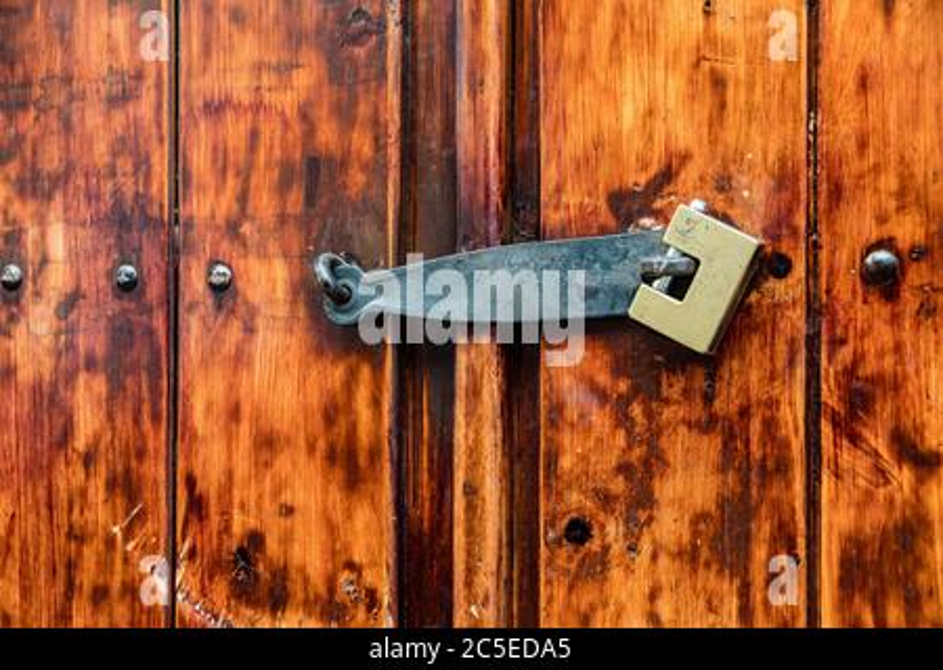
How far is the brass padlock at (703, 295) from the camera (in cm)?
133.9
